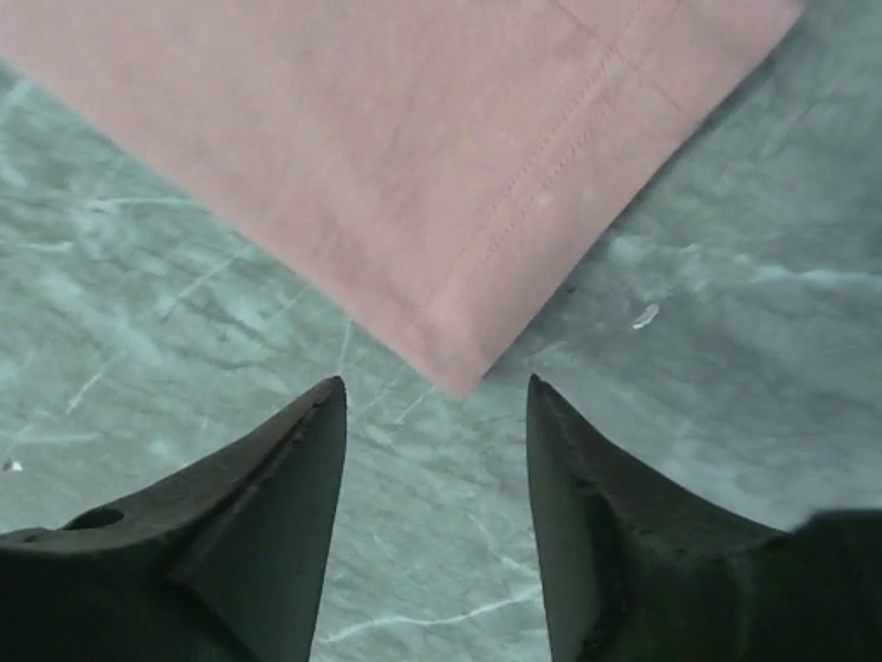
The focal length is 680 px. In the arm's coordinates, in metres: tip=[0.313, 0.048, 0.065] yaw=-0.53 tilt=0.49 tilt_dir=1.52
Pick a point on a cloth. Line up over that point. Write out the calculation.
Cloth: pixel (421, 92)
Spot straight below the gripper: (476, 312)
Gap right in the picture ≈ -0.014 m
Gap up in the picture ≈ 0.057 m
Picture right, in the arm's axes = (cos(yaw), sin(yaw)) = (cos(-0.53), sin(-0.53)) = (0.863, -0.506)
Picture up, in the arm's axes = (-sin(yaw), cos(yaw)) = (0.506, 0.863)
Move = gap right × picture right + gap up × picture up = -0.014 × (0.863, -0.506) + 0.057 × (0.506, 0.863) = (0.017, 0.056) m
Goal = tip + move = (0.313, 0.048) + (0.017, 0.056) = (0.330, 0.104) m
Length of the move = √(0.017² + 0.056²) = 0.059 m
Lined up already (within 0.02 m)? 0.059 ≥ 0.02, so no
